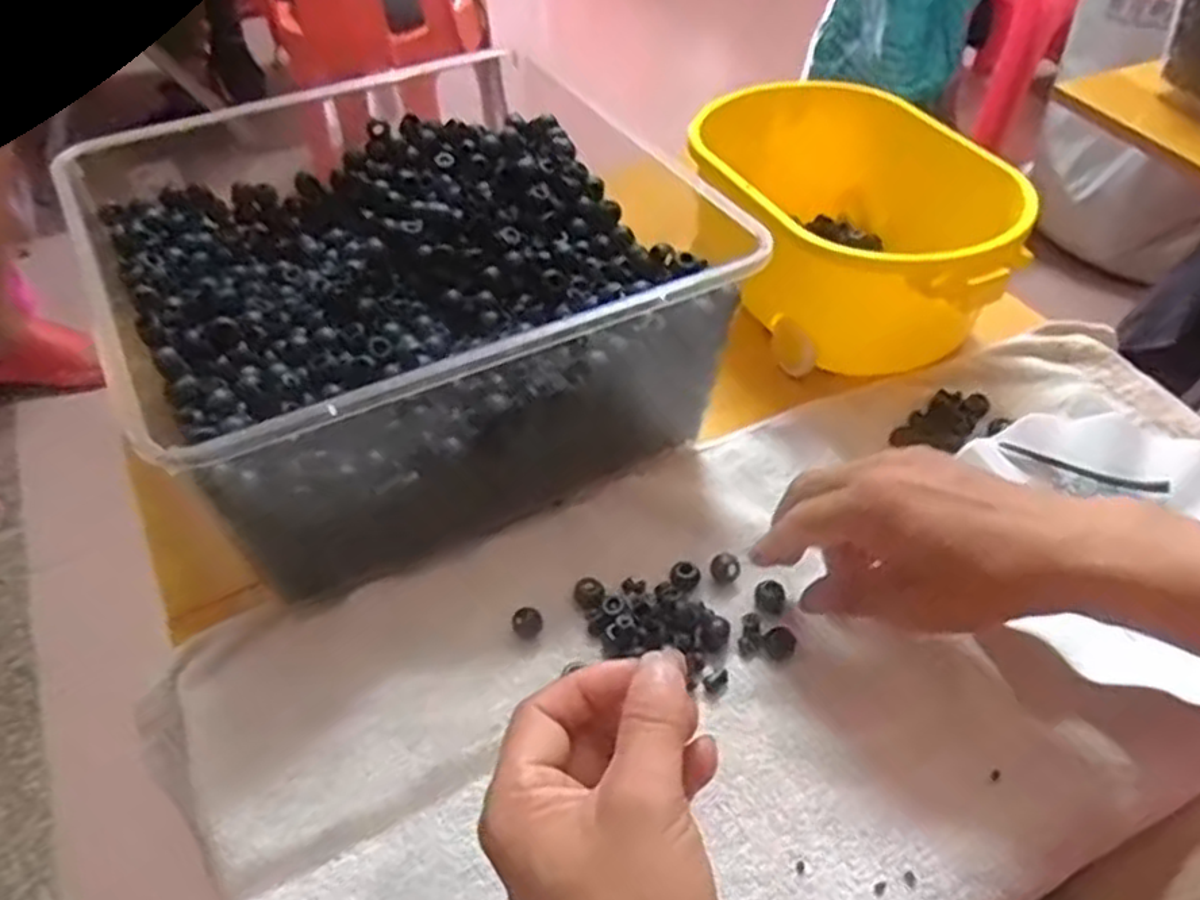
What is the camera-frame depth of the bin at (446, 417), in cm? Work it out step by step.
Edge pixels: (111, 404), (768, 229)
True size parallel to the image plane ≈ 38.8 cm
Size in pixels = √((768 − 111)² + (404 − 229)²) = 680 px
Focal length ≈ 890 px
Depth = focal length × true size ÷ size in pixels = 890 × 38.8 ÷ 680 = 50.8 cm
